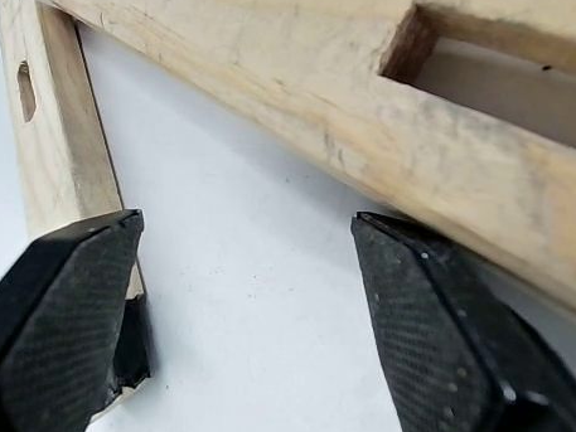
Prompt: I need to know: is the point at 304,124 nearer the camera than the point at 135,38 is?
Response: Yes.

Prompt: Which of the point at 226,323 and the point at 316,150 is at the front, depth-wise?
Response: The point at 316,150.

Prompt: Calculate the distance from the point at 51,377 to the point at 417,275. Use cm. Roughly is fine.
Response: 6 cm.

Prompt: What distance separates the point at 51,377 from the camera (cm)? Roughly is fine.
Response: 6 cm.

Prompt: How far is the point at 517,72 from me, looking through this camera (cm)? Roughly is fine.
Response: 8 cm.

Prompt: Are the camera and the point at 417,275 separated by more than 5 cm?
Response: Yes.

